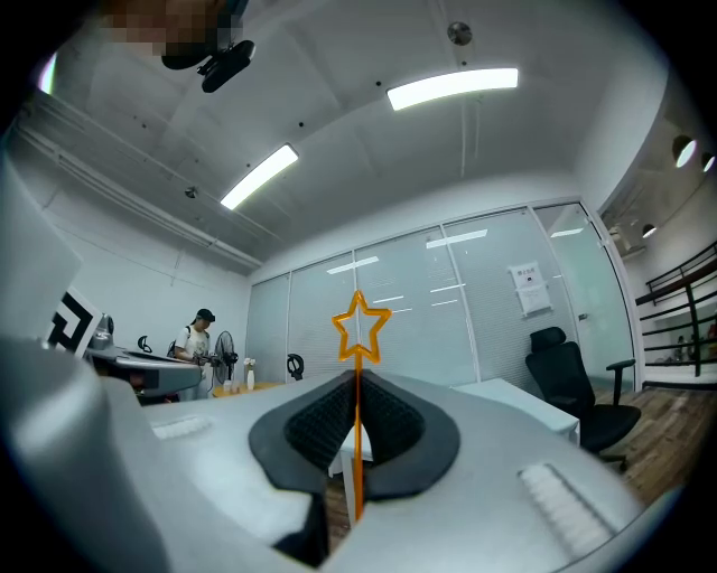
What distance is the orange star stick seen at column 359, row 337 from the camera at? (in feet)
roughly 6.0 feet
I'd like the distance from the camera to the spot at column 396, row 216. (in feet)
roughly 6.9 feet
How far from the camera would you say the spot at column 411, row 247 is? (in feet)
roughly 6.1 feet
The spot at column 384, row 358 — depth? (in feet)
roughly 5.4 feet
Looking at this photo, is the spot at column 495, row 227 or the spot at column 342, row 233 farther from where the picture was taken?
the spot at column 342, row 233
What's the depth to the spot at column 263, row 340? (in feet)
roughly 8.1 feet
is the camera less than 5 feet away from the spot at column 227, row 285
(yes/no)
no
